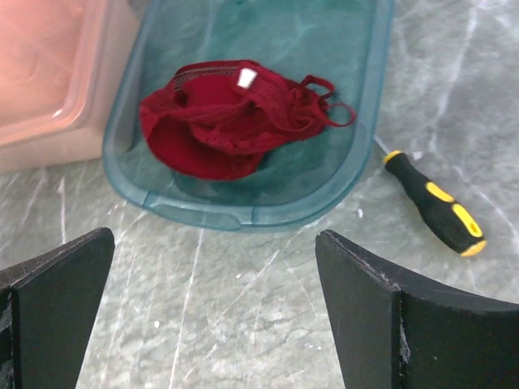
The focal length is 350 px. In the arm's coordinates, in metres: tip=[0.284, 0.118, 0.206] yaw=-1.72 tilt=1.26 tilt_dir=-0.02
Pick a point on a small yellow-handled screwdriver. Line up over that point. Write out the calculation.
Small yellow-handled screwdriver: at (449, 220)
Where the gripper would land: (302, 285)
Gap right in the picture ≈ 0.122 m
Gap up in the picture ≈ 0.041 m
Picture right, in the arm's axes = (cos(yaw), sin(yaw)) = (cos(-1.72), sin(-1.72)) = (-0.149, -0.989)
Picture up, in the arm's axes = (-sin(yaw), cos(yaw)) = (0.989, -0.149)
Move = gap right × picture right + gap up × picture up = 0.122 × (-0.149, -0.989) + 0.041 × (0.989, -0.149) = (0.022, -0.127) m
Target = tip + move = (0.284, 0.118) + (0.022, -0.127) = (0.306, -0.009) m
Distance to move = √(0.022² + (-0.127)²) = 0.129 m
Already lined up (within 0.02 m)? 0.129 ≥ 0.02, so no
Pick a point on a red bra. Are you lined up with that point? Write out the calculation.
Red bra: at (229, 111)
Where the gripper would land: (302, 285)
Gap right in the picture ≈ -0.041 m
Gap up in the picture ≈ 0.150 m
Picture right, in the arm's axes = (cos(yaw), sin(yaw)) = (cos(-1.72), sin(-1.72)) = (-0.149, -0.989)
Picture up, in the arm's axes = (-sin(yaw), cos(yaw)) = (0.989, -0.149)
Move = gap right × picture right + gap up × picture up = -0.041 × (-0.149, -0.989) + 0.150 × (0.989, -0.149) = (0.154, 0.018) m
Target = tip + move = (0.284, 0.118) + (0.154, 0.018) = (0.438, 0.136) m
Distance to move = √(0.154² + 0.018²) = 0.155 m
Lined up (within 0.02 m)? 0.155 ≥ 0.02, so no
